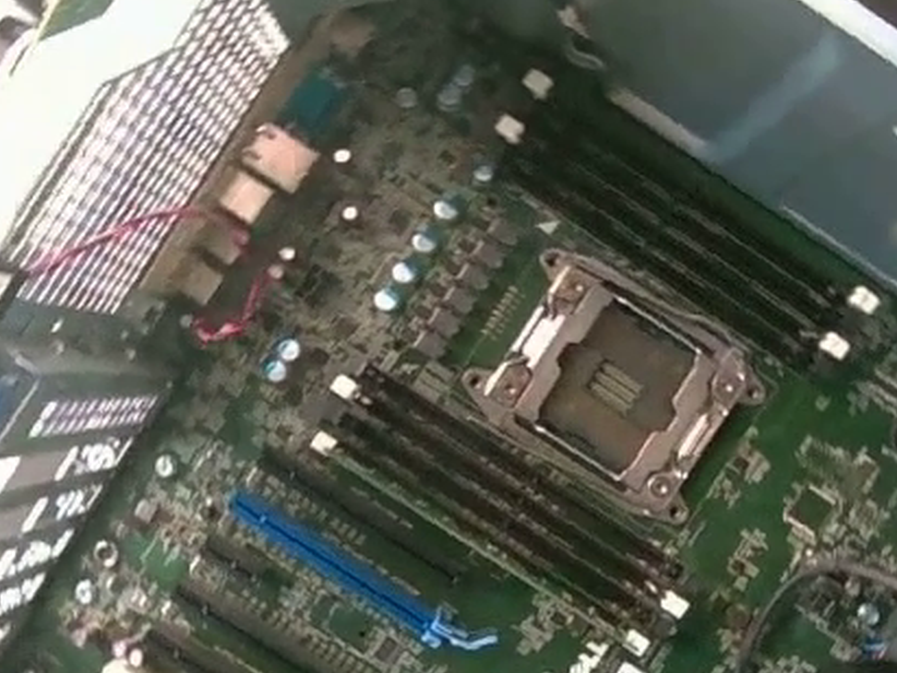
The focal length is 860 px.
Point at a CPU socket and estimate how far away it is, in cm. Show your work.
Location: (618, 383)
Edges: (526, 325), (707, 444)
Span in the image = √((707 − 526)² + (444 − 325)²) = 217 px
Real span ≈ 8.5 cm
Depth = focal length × real span ÷ span in the image = 860 × 8.5 ÷ 217 = 33.7 cm
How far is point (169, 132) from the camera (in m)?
0.26
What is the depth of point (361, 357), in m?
0.34
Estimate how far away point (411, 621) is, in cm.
33.1
